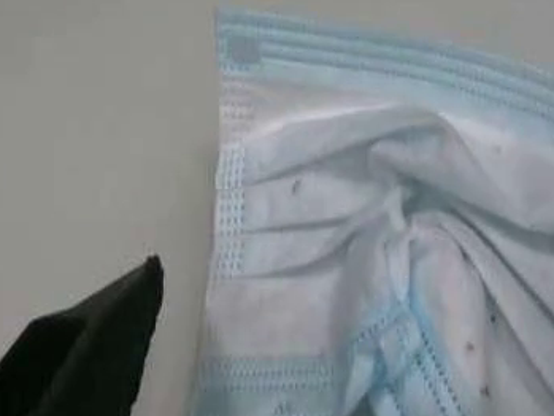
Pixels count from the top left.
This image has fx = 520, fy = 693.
The spot at pixel (x=161, y=115) appears at a camera distance of 18.9cm.
From the camera's viewpoint, the closer of the spot at pixel (x=15, y=234) and the spot at pixel (x=48, y=3) is the spot at pixel (x=15, y=234).
The distance between the lens and the spot at pixel (x=2, y=204) is 18.6cm.
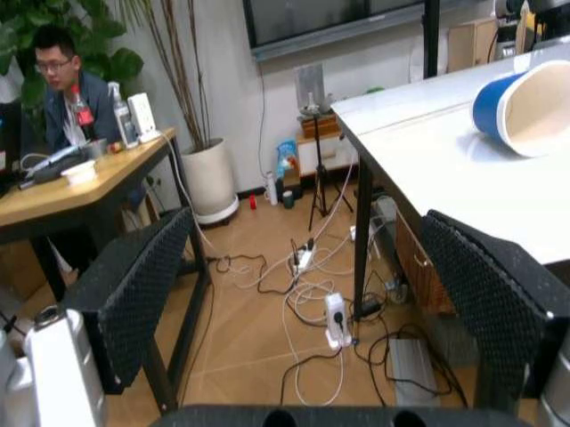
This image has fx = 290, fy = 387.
The tipped blue-and-white paper cup at (x=521, y=104) appears at a camera distance of 36.3cm.
From the camera's viewpoint, the closer of the spot at pixel (x=408, y=186) and the power strip at (x=337, y=318) is the spot at pixel (x=408, y=186).
The distance between the lens and the spot at pixel (x=329, y=218) is 204.2cm.
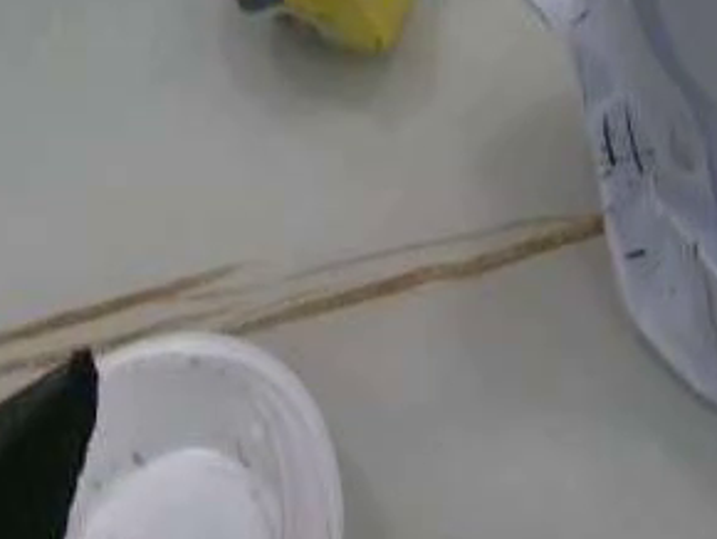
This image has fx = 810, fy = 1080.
The spot at pixel (x=189, y=396) appears at a camera distance of 20.4cm.
From the camera's viewpoint, the closer of the spot at pixel (x=480, y=513) and the spot at pixel (x=21, y=194) is the spot at pixel (x=480, y=513).
The distance between the lens and the spot at pixel (x=186, y=211) is 25.9cm.
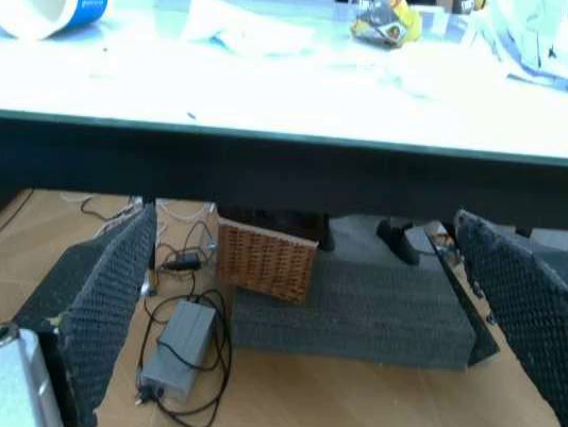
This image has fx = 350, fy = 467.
The power adapter at (x=176, y=344) appears at a camera distance of 102.0cm.
From the camera's viewpoint, the closer of the spot at pixel (x=191, y=113) and the spot at pixel (x=221, y=239) is the spot at pixel (x=191, y=113).
The distance between the lens and the wicker basket at (x=266, y=264) is 105.4cm.
